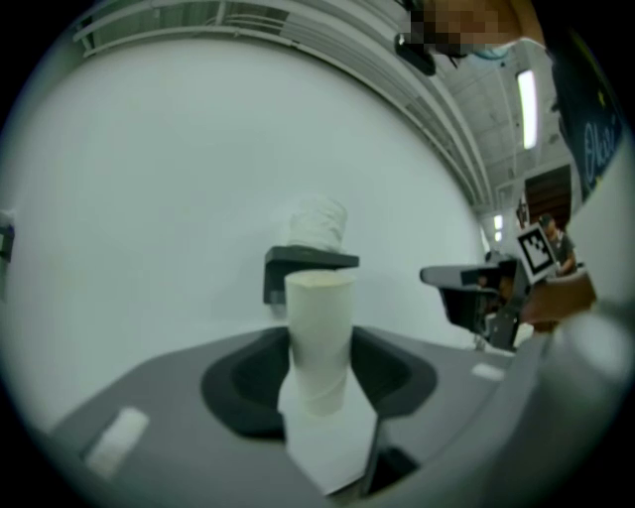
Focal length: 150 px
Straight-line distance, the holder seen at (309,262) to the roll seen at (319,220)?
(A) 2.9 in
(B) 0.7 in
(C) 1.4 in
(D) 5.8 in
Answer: A
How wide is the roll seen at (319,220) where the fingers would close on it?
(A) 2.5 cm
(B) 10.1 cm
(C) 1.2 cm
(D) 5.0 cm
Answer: B
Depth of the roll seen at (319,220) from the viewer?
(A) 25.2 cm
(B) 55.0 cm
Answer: A
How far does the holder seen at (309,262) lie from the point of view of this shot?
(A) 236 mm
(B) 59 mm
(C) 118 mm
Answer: A
